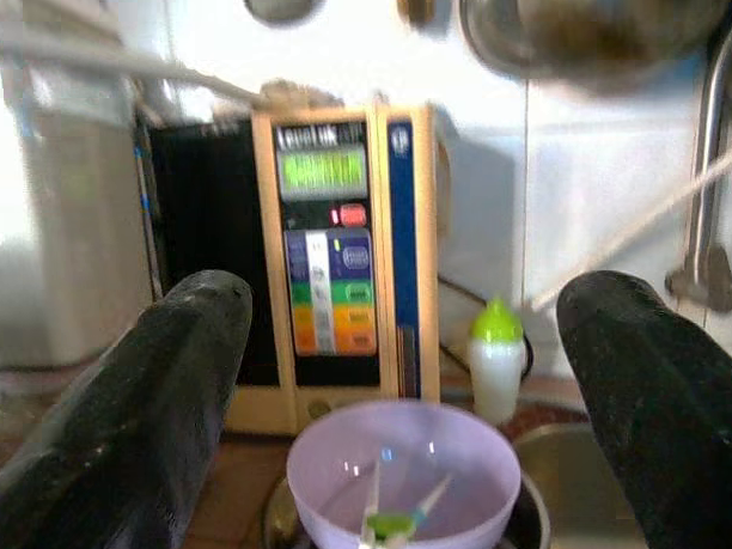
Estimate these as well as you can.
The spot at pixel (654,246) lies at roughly 0.489 m from the camera.
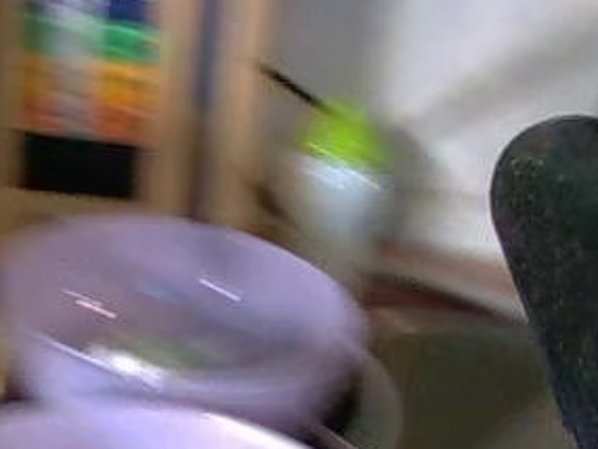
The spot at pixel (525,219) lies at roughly 0.096 m from the camera.
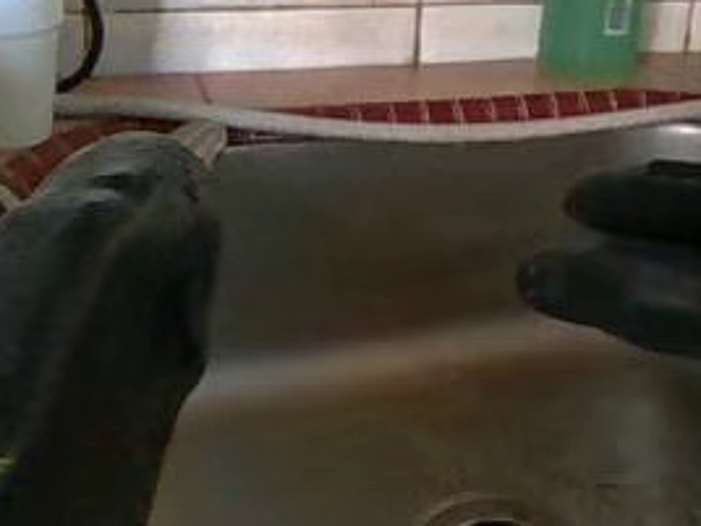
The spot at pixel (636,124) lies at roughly 0.555 m from the camera.
